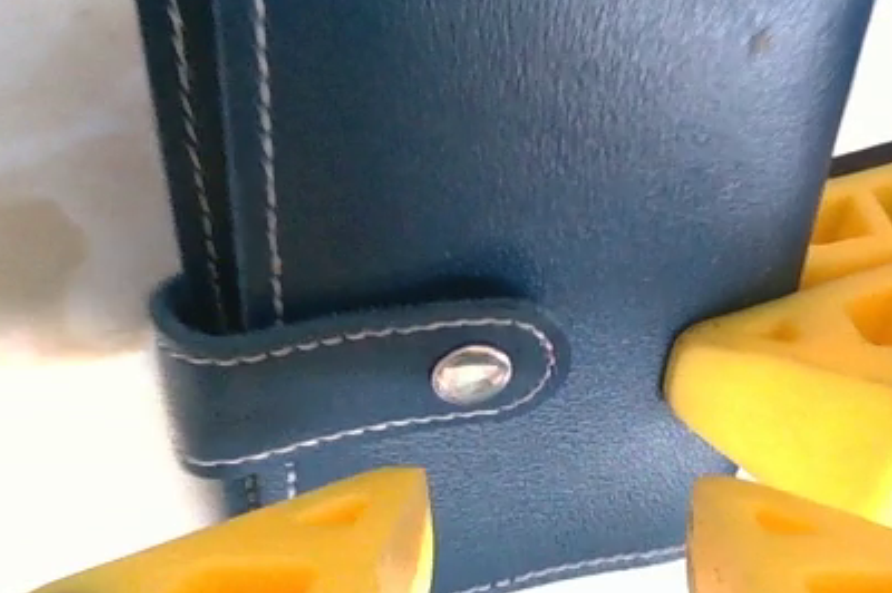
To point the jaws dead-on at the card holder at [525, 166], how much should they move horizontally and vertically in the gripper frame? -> left by 0.4 centimetres, then up by 3.3 centimetres
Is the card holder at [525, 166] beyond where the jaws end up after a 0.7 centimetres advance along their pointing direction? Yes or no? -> yes
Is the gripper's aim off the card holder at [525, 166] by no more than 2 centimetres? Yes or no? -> no
